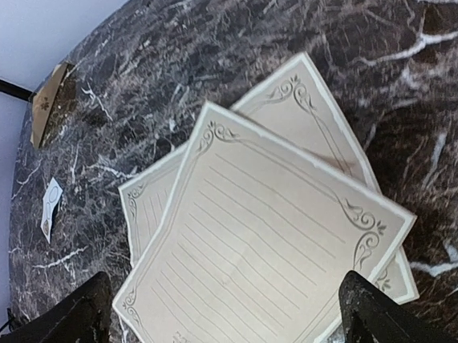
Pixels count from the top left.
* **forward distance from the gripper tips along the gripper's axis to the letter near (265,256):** 0.081 metres.
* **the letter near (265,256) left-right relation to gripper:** Right.
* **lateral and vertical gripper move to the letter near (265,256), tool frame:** Right: 0.029 metres, down: 0.068 metres.
